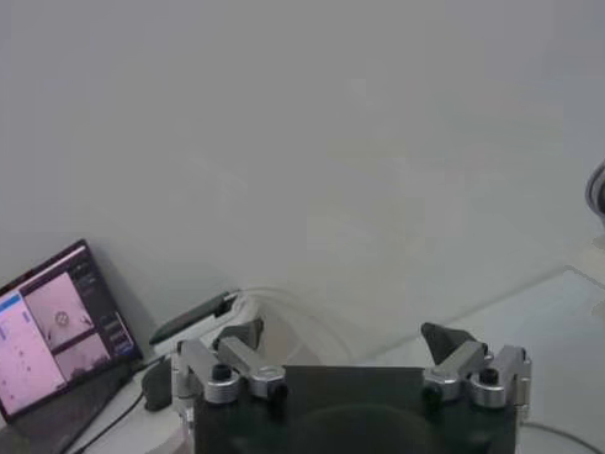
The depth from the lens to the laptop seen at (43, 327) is 81.3 cm.
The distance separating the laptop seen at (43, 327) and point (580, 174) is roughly 99.6 cm.
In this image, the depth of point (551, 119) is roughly 58.2 cm.
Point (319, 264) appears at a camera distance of 71.1 cm.
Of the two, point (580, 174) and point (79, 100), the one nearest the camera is point (580, 174).
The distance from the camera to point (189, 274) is 76.5 cm.
